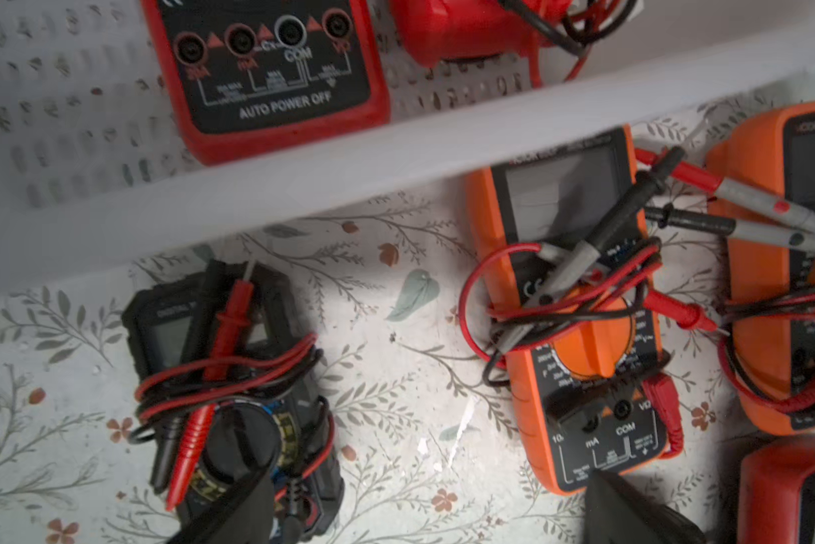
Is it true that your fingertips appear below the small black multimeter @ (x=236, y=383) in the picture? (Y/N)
Y
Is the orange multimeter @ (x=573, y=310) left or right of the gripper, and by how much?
6.5 centimeters to the right
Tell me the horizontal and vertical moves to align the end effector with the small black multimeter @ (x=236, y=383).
7.5 centimeters to the left; 0.0 centimeters up
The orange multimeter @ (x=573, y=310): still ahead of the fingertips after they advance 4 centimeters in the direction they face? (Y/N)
Y
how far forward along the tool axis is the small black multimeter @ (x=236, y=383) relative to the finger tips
4.3 centimeters
